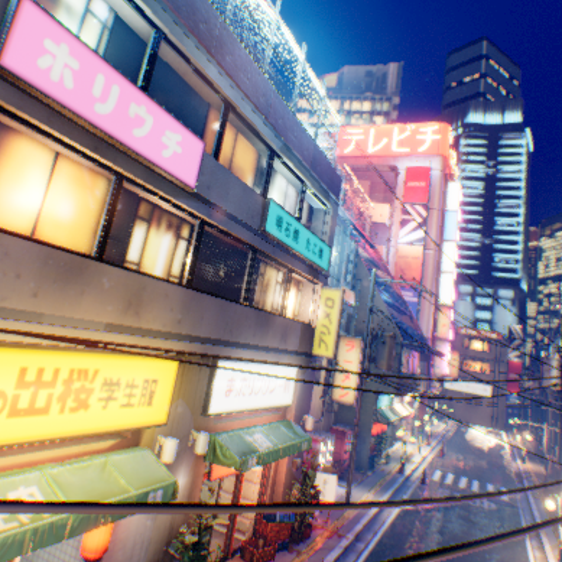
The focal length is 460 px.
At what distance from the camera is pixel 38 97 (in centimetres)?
614

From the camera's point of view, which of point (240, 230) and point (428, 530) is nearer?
point (240, 230)

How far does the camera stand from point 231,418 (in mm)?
13388

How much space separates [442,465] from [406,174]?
2978 cm

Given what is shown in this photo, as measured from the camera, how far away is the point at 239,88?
35.9 feet

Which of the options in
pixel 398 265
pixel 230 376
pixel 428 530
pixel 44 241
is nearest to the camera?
pixel 44 241

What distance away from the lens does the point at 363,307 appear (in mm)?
29349

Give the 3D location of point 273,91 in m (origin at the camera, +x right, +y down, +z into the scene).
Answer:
(-0.22, -5.42, 12.48)

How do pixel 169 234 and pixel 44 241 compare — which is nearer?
pixel 44 241

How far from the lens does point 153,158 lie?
8.24 m

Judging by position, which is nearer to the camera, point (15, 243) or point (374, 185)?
point (15, 243)

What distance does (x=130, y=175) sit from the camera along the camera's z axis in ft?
26.3

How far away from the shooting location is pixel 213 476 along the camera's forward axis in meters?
12.4

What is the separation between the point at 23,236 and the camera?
6433mm

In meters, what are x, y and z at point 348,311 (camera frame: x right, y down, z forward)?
(3.80, 1.49, 26.77)

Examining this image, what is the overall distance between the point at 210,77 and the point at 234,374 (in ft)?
24.6

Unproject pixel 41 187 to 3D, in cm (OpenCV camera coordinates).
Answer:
(-382, -153, 710)

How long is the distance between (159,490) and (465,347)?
68233 mm

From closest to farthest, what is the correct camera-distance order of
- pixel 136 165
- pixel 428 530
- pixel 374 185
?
pixel 136 165 < pixel 428 530 < pixel 374 185

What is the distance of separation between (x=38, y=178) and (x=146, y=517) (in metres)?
7.22

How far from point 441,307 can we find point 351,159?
1974 cm

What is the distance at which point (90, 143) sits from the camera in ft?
23.2

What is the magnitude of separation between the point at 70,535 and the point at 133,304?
3502 millimetres
